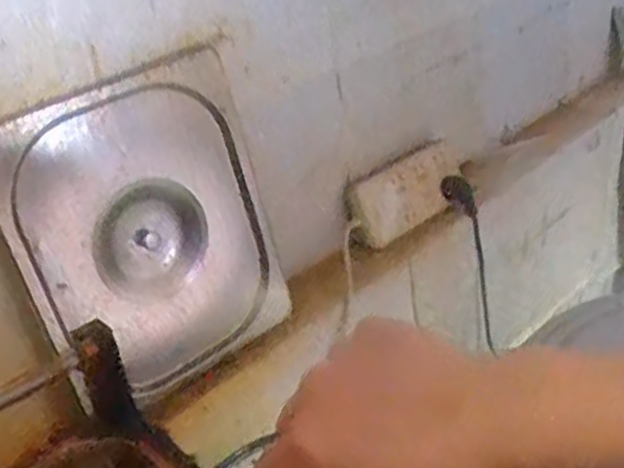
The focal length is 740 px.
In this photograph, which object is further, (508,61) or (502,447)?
(508,61)

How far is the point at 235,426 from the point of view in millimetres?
792

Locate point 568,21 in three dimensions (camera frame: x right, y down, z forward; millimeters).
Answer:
(406, -337, 1171)

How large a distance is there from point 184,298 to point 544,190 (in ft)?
2.014

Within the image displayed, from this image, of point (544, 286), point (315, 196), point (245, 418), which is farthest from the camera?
point (544, 286)

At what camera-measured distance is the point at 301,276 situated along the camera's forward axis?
34.27 inches

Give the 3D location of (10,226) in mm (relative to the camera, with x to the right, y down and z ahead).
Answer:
(-261, -6, 647)

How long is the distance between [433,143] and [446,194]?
71 mm

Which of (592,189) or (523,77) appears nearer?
(523,77)

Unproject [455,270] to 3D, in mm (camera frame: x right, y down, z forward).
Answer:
(195, 50, 1006)

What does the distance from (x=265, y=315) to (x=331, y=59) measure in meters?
0.303

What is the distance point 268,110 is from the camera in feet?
2.666

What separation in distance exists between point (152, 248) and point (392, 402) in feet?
1.559

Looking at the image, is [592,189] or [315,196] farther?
[592,189]

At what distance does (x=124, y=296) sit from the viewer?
2.405 ft

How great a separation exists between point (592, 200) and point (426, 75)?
44.5 cm

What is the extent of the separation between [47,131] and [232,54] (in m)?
0.207

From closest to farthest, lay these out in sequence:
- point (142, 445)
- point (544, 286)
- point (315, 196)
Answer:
point (142, 445) < point (315, 196) < point (544, 286)

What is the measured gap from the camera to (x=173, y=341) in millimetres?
763

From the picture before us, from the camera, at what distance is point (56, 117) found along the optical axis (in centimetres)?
65.5

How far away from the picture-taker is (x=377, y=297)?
911mm

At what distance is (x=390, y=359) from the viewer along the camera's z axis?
1.066 feet

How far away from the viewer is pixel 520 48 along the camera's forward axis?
1.080 meters
